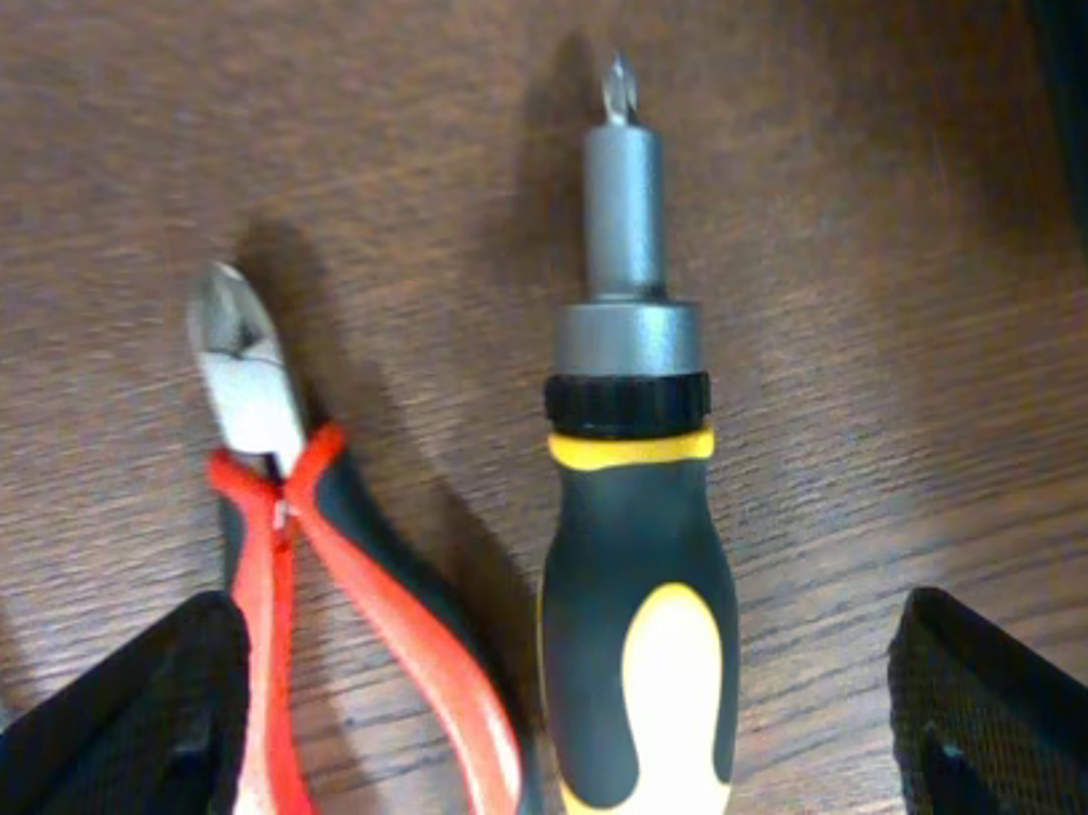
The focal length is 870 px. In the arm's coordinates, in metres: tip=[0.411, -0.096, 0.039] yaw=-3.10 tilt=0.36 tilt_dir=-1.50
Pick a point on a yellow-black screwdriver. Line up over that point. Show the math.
Yellow-black screwdriver: pixel (634, 610)
Spot straight below the gripper: (588, 561)
Error right in the image ≈ 0.007 m
Error up in the image ≈ -0.006 m
Image right, in the arm's axes = (cos(yaw), sin(yaw)) = (cos(-3.10), sin(-3.10)) = (-0.999, -0.042)
Image up, in the arm's axes = (-sin(yaw), cos(yaw)) = (0.042, -0.999)
Move = error right × image right + error up × image up = 0.007 × (-0.999, -0.042) + (-0.006) × (0.042, -0.999) = (-0.007, 0.006) m
Target = tip + move = (0.411, -0.096) + (-0.007, 0.006) = (0.404, -0.090) m
Length of the move = √((-0.007)² + 0.006²) = 0.009 m
Lined up to begin with (within 0.02 m)? 0.009 < 0.02, so yes
